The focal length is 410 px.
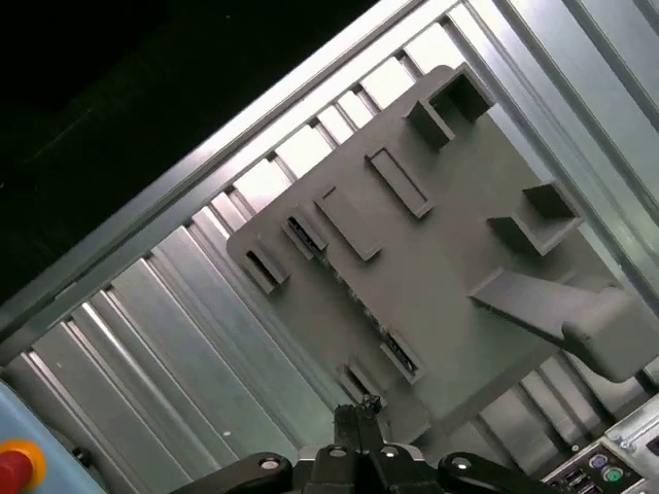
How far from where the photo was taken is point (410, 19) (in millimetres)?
292

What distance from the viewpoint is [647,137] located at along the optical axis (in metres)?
0.294

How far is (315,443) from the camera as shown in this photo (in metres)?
0.309

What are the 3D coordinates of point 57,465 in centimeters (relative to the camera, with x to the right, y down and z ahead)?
(-18.4, 14.5, 27.4)

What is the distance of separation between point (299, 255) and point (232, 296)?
0.059 metres

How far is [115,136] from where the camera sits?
1.050m

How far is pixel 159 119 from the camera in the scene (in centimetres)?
104.7

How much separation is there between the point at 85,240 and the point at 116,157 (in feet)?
2.844

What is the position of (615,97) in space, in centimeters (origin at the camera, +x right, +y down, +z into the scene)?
(20.8, -11.3, 29.2)

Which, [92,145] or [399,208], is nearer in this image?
[399,208]

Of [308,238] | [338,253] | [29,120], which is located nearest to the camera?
[308,238]

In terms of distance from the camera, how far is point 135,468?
311 millimetres

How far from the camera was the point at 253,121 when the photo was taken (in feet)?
0.966

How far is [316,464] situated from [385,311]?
19.8cm

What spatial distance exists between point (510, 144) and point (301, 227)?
0.160 m

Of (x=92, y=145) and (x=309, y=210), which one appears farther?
(x=92, y=145)

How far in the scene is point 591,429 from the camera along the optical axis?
0.308 meters

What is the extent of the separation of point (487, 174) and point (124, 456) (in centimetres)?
34.5

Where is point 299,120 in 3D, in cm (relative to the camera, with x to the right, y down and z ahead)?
(-2.1, -9.5, 29.5)

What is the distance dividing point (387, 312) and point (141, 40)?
1090mm

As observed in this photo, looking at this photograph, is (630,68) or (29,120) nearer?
(630,68)

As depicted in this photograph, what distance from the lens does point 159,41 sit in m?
1.046

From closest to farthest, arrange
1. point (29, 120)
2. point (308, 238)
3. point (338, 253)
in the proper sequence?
point (308, 238) < point (338, 253) < point (29, 120)
